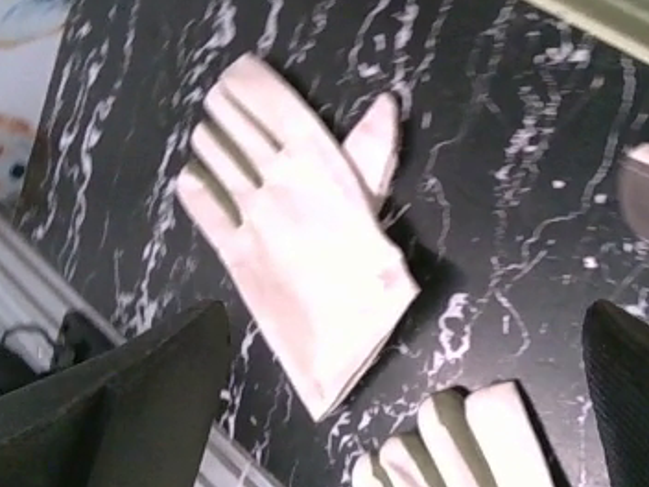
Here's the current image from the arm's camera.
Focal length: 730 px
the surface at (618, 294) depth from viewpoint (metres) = 0.38
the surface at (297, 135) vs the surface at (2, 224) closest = surface at (297, 135)
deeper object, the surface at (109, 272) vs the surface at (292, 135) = surface at (109, 272)
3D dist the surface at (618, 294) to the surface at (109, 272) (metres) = 0.48
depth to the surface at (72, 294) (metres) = 0.74
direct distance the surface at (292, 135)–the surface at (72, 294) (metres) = 0.33
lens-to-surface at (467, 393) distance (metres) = 0.44
